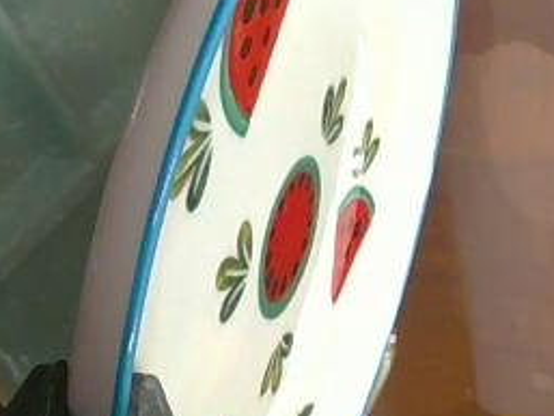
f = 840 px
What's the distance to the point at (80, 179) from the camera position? approx. 23.1 cm
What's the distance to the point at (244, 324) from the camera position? approx. 20.0 cm
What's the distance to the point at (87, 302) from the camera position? approx. 11.1 cm
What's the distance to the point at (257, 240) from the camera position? approx. 19.3 cm
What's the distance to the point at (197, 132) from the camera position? approx. 14.8 cm
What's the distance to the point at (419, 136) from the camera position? approx. 28.0 cm
